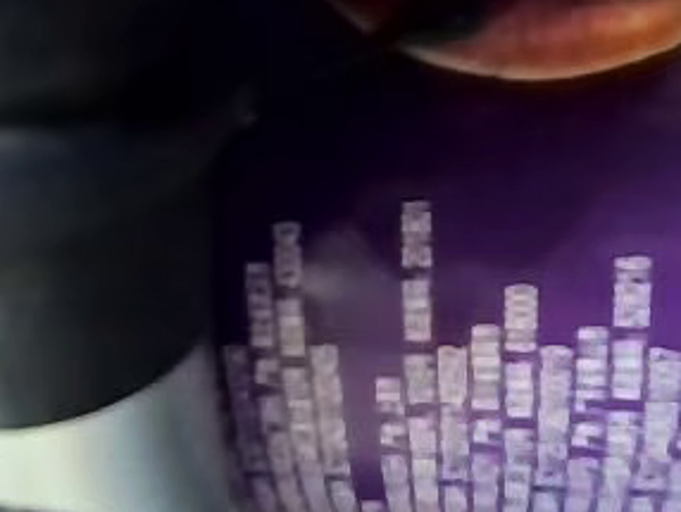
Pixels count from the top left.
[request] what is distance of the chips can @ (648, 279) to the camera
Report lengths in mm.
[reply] 69 millimeters
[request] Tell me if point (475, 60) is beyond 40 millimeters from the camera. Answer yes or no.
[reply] Yes
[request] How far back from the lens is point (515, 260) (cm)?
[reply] 6.9 centimeters
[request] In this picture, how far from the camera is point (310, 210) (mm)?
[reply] 70 millimeters
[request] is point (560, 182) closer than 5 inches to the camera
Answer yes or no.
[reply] Yes
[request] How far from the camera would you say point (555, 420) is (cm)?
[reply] 7.2 centimeters
